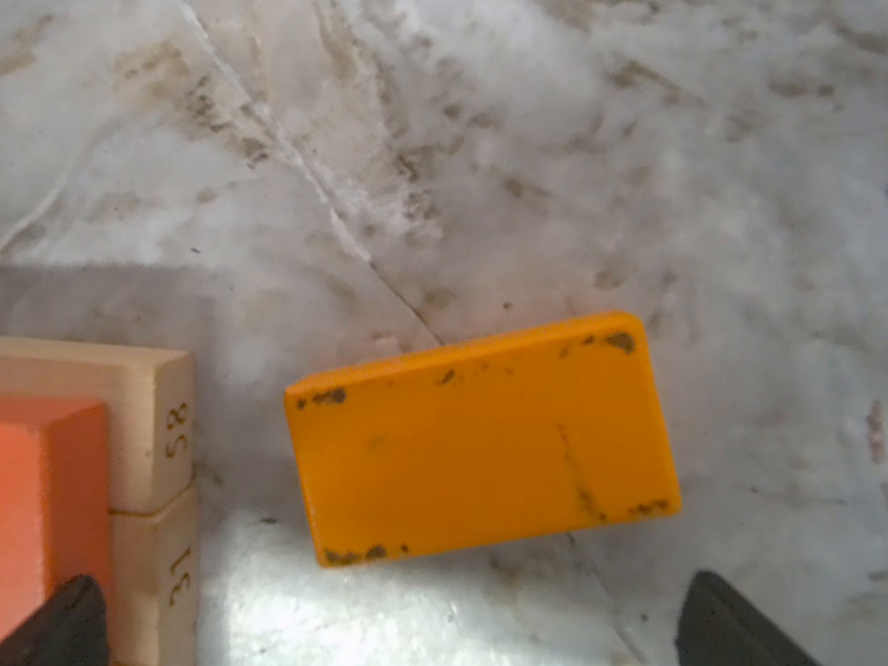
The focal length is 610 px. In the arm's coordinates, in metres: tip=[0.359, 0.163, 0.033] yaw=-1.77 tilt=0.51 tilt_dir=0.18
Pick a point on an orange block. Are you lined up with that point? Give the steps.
Orange block: at (478, 438)
Spot straight below the gripper: (407, 555)
Error right in the image ≈ 0.014 m
Error up in the image ≈ 0.025 m
Image right, in the arm's axes = (cos(yaw), sin(yaw)) = (cos(-1.77), sin(-1.77)) = (-0.198, -0.980)
Image up, in the arm's axes = (-sin(yaw), cos(yaw)) = (0.980, -0.198)
Move = error right × image right + error up × image up = 0.014 × (-0.198, -0.980) + 0.025 × (0.980, -0.198) = (0.022, -0.019) m
Target = tip + move = (0.359, 0.163) + (0.022, -0.019) = (0.381, 0.144) m
Distance to move = √(0.022² + (-0.019)²) = 0.029 m
Lined up (within 0.02 m)? 0.029 ≥ 0.02, so no
